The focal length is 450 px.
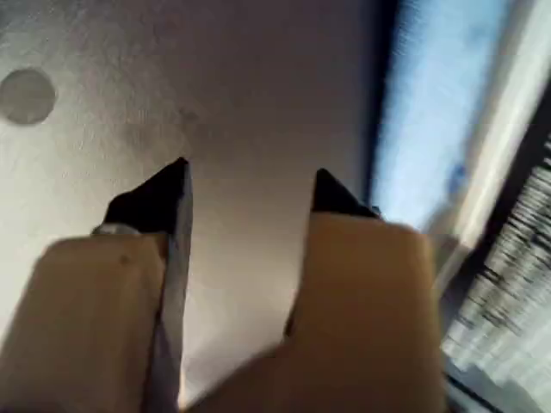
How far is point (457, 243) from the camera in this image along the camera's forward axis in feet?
2.42
